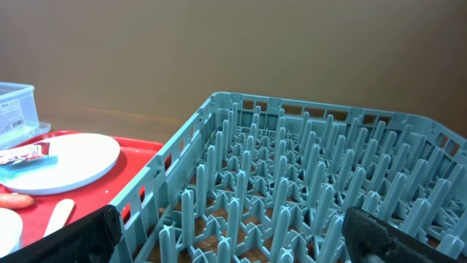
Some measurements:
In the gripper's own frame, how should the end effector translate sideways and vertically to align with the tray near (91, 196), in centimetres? The gripper should go 22.0 centimetres to the left and 17.5 centimetres down.
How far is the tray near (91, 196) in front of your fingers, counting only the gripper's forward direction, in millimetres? Approximately 217 millimetres.
